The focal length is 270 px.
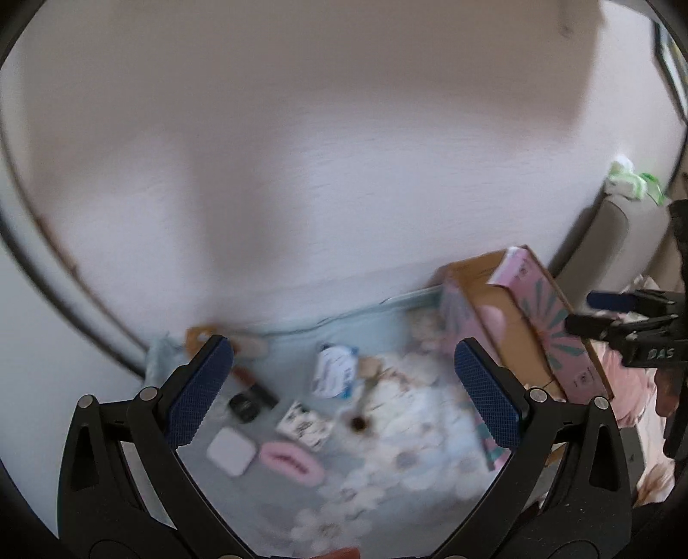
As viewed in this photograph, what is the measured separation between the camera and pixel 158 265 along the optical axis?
0.874 feet

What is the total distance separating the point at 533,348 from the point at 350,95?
0.480 metres

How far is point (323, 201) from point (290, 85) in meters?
0.125

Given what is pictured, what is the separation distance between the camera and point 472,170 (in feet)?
0.885

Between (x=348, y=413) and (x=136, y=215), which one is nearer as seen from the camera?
(x=136, y=215)

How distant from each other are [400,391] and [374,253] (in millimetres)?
207

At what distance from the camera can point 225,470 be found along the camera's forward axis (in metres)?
0.286

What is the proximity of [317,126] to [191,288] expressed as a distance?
9.80 inches

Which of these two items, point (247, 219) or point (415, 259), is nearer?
point (247, 219)

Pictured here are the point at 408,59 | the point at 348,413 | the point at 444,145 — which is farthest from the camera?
the point at 348,413

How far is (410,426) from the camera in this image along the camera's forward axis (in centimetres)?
33.8

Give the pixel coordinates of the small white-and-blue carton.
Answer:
(334,373)

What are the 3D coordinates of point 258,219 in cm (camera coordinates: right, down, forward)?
(-8.5, -6.2, 26.4)

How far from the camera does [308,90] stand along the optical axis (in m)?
0.179

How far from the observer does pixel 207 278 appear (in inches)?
11.96

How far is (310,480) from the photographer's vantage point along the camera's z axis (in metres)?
0.288

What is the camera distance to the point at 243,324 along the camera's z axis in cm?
38.9

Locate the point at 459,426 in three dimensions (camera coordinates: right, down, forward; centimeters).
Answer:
(17.9, 22.3, 32.8)
